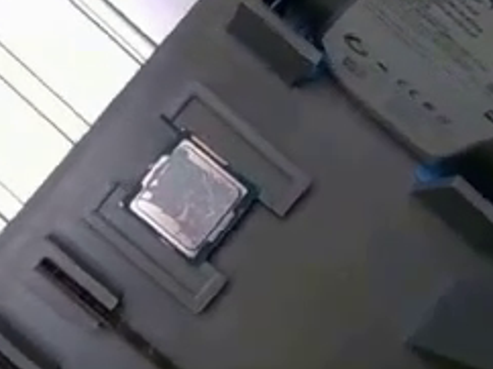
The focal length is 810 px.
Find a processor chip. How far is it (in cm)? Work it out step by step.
Pixel: (188, 200)
Opposite edges: (154, 167), (228, 232)
Span in pixels = √((228 − 154)² + (232 − 167)²) = 98 px
Actual span ≈ 3.5 cm
Depth = focal length × actual span ÷ span in pixels = 810 × 3.5 ÷ 98 = 28.9 cm
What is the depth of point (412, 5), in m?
0.214
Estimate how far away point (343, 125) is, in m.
0.301
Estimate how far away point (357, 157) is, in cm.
30.2
